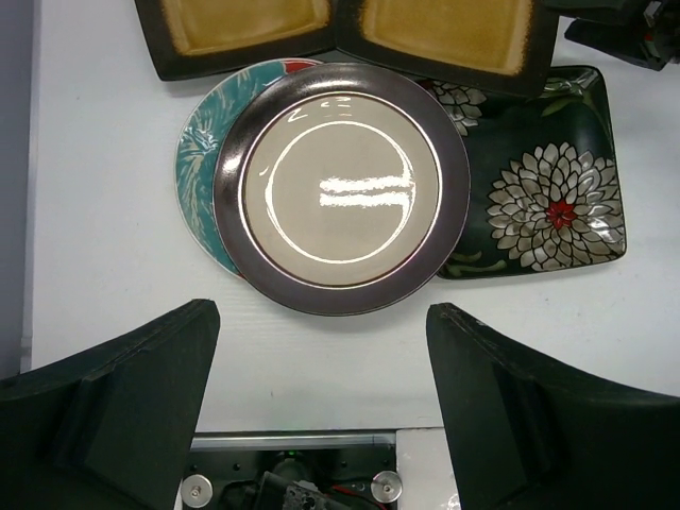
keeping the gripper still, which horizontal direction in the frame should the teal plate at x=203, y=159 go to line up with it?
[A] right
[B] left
[A] right
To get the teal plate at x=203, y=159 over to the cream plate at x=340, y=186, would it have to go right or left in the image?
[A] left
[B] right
[B] right
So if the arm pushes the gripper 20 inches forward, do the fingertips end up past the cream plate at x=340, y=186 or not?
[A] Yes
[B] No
[A] Yes
